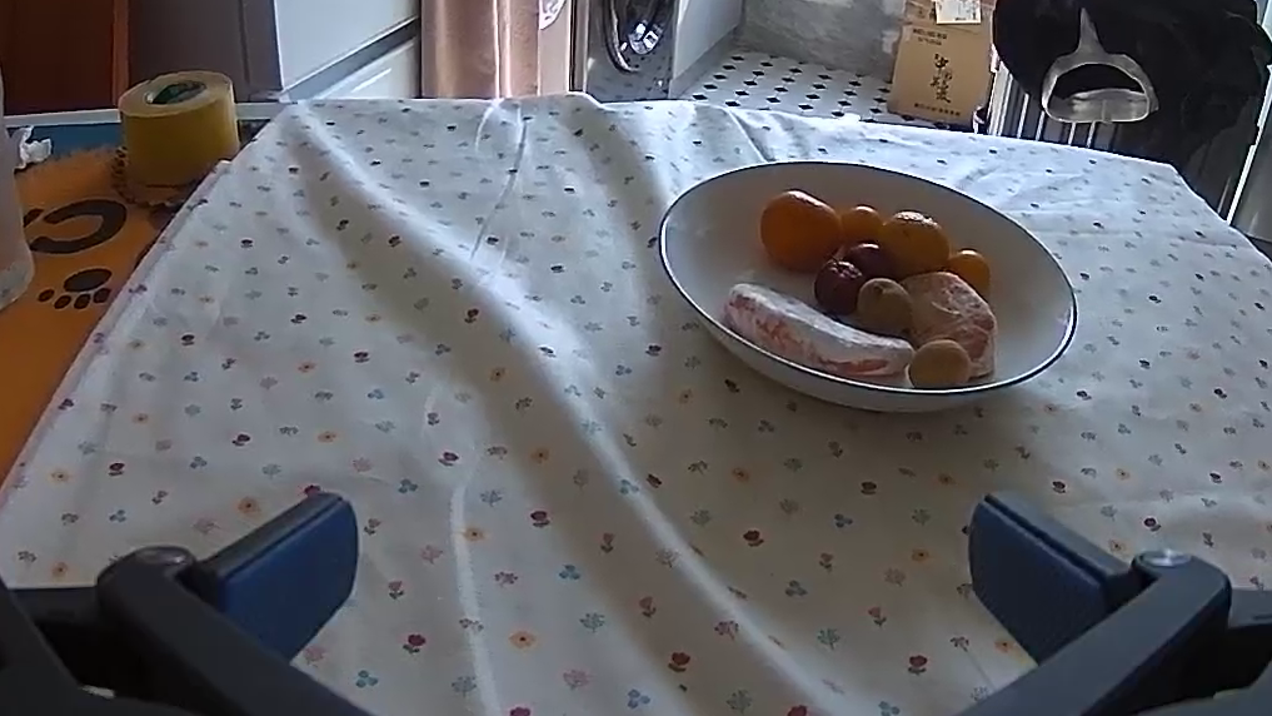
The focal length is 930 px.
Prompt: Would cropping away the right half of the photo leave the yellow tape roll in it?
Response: yes

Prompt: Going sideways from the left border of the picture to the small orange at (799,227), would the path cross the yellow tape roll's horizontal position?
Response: yes

